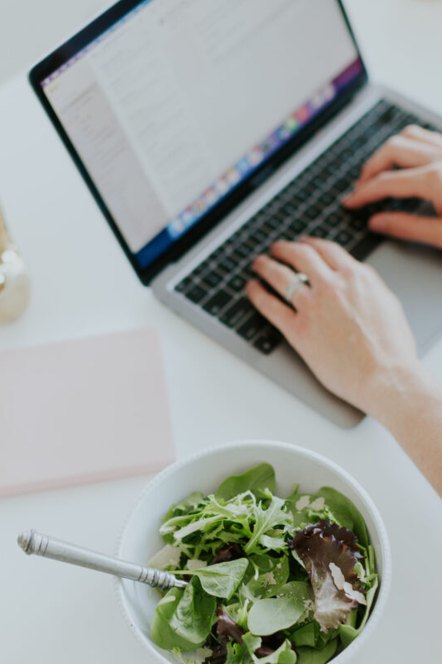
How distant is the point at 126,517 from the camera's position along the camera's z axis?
694 millimetres

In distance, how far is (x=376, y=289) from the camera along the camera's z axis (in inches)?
33.3

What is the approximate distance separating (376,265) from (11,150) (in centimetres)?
46

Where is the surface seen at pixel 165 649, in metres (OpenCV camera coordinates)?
(-0.04, 0.22, 0.60)

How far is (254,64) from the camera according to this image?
918 millimetres

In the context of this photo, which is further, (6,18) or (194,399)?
(6,18)

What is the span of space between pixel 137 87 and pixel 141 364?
263 mm

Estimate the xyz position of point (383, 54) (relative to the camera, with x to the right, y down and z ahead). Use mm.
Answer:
(206, -353, 1117)

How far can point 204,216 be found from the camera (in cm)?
91

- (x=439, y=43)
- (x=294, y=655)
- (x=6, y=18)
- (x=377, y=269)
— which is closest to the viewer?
(x=294, y=655)

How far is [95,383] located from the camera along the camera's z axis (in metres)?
0.81

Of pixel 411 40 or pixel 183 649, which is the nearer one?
pixel 183 649

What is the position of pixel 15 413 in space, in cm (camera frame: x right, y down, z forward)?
(-19, 8, 79)

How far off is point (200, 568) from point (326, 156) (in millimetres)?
553

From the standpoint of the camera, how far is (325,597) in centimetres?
59

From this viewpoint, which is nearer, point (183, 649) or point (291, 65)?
point (183, 649)

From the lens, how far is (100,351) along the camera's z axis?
840 millimetres

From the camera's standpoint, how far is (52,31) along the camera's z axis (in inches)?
88.6

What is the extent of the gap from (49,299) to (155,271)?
0.12 metres

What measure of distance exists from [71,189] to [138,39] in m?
0.24

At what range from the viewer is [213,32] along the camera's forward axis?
0.87 metres

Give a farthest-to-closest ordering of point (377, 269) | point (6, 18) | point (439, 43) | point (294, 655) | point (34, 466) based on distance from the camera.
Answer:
point (6, 18), point (439, 43), point (377, 269), point (34, 466), point (294, 655)

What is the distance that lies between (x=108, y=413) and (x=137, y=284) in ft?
0.57
